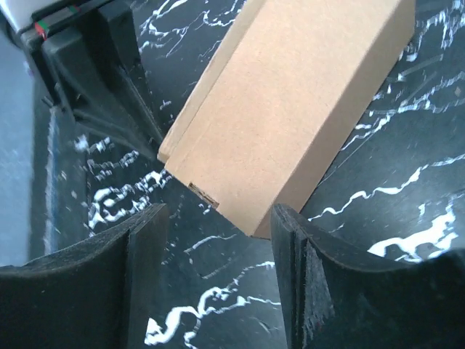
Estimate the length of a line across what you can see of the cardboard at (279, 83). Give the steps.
Real size ≈ 12.3 cm
Edges: (220, 46), (351, 130)
Size in the image = √((351 - 220)² + (130 - 46)²) = 156 px
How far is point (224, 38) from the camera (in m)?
0.234
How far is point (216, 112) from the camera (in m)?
0.209
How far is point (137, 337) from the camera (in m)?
0.097
